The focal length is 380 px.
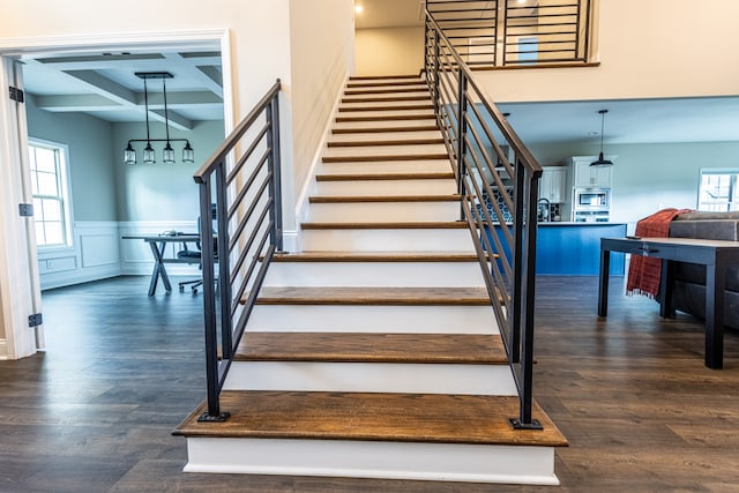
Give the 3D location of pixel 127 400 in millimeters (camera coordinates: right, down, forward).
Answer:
(-1244, 790, 1962)

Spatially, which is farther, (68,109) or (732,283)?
(68,109)

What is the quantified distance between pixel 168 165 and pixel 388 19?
519 cm

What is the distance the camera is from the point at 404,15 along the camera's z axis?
7.68 metres

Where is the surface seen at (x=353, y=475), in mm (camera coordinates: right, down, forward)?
(-55, 808, 1348)

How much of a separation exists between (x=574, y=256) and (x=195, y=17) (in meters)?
5.94

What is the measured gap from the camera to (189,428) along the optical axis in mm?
1357

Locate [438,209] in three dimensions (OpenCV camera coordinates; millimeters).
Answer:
(461, -248, 2559)

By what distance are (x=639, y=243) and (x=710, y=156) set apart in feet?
22.7

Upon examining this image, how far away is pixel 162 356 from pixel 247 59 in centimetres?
199

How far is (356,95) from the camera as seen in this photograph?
458 cm

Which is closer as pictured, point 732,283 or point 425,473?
point 425,473

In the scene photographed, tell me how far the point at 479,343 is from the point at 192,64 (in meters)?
4.01

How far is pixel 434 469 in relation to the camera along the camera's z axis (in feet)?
4.37

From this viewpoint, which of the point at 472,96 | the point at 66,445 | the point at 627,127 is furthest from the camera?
the point at 627,127

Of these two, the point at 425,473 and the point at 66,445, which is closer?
the point at 425,473

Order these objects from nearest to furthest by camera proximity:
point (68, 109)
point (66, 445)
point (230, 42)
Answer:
1. point (66, 445)
2. point (230, 42)
3. point (68, 109)

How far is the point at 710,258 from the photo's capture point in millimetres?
2271

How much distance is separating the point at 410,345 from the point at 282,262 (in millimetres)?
888

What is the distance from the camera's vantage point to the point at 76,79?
4.31 metres

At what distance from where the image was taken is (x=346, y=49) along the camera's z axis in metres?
4.93

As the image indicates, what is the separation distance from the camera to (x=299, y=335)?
1.81m

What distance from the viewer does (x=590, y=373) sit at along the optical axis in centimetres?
224
